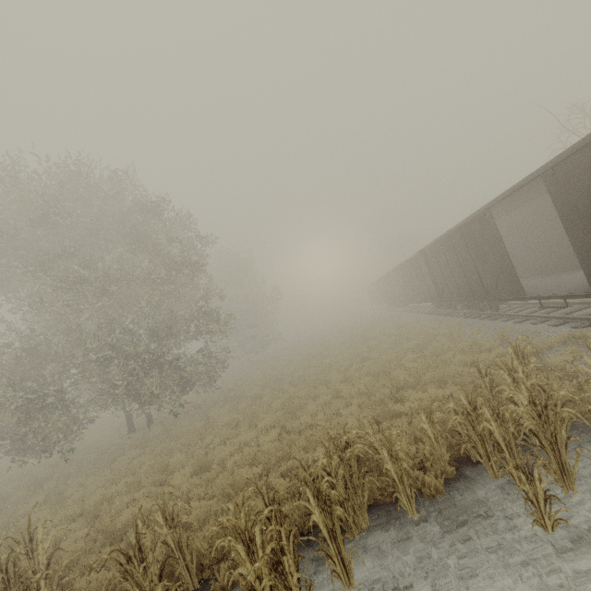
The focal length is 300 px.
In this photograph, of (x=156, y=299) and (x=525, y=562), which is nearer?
(x=525, y=562)

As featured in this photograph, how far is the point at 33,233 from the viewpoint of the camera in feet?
52.3

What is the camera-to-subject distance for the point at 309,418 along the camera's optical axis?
10.2 m

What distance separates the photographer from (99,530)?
7590mm

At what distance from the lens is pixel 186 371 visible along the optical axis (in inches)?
747

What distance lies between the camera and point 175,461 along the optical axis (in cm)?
1046

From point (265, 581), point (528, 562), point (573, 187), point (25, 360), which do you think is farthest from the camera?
point (25, 360)

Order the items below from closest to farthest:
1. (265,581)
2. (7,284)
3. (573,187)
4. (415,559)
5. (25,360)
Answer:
(265,581)
(415,559)
(573,187)
(25,360)
(7,284)

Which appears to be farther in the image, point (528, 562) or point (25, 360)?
point (25, 360)

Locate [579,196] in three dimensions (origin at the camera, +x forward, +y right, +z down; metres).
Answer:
(7.09, 6.81, -2.38)

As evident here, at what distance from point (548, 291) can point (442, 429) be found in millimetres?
6787

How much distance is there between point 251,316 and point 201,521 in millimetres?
34601

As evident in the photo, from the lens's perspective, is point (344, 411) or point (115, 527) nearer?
point (115, 527)

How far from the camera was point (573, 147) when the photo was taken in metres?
6.64

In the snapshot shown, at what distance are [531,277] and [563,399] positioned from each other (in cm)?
1095

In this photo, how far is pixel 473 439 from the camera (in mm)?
5336

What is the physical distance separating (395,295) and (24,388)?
30.1m

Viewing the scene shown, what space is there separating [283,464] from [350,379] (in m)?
6.65

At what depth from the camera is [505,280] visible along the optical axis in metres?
11.2

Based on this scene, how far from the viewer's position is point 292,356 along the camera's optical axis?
2942 centimetres

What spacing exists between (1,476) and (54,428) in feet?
38.4

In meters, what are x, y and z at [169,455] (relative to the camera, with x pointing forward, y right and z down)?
(12.10, -5.16, 6.56)
